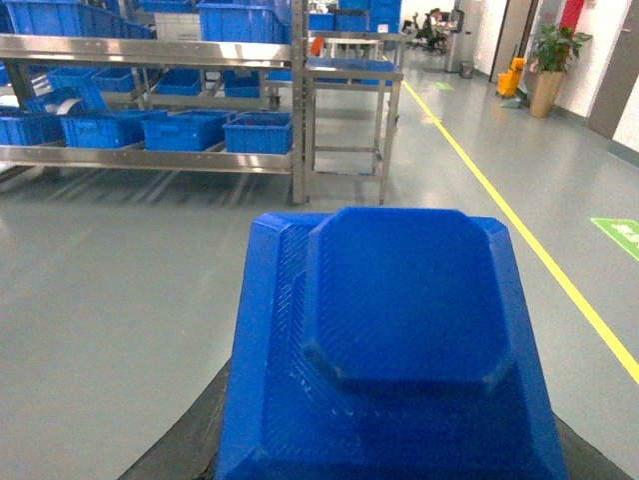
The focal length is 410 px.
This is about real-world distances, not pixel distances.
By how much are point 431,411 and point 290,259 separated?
0.108 feet

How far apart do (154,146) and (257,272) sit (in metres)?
2.421

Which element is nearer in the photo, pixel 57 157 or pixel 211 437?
pixel 211 437

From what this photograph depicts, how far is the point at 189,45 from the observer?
6.207 ft

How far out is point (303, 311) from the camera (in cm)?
6.1

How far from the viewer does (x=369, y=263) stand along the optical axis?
64 mm

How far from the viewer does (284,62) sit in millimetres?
1967

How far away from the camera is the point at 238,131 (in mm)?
2158

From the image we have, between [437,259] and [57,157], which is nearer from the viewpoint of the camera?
[437,259]

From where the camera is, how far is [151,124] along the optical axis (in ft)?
7.118

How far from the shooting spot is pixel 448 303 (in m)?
0.063

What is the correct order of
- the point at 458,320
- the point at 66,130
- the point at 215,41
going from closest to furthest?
the point at 458,320 → the point at 215,41 → the point at 66,130

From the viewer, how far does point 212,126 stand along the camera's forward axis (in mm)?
2383

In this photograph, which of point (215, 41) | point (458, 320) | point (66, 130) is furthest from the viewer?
point (66, 130)

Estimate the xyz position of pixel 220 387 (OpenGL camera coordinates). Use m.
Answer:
(-0.019, -0.024, -0.070)

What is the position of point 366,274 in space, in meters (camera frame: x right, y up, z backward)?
(0.006, -0.004, -0.063)

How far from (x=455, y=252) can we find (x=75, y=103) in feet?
10.105

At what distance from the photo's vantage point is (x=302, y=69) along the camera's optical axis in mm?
2075

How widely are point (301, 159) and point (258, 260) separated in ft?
7.652

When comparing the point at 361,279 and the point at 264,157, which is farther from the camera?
the point at 264,157

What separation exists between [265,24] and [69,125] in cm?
123.4

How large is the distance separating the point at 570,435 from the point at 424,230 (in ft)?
0.155

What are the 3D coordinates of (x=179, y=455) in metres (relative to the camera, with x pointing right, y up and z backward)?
(-0.023, -0.032, -0.063)
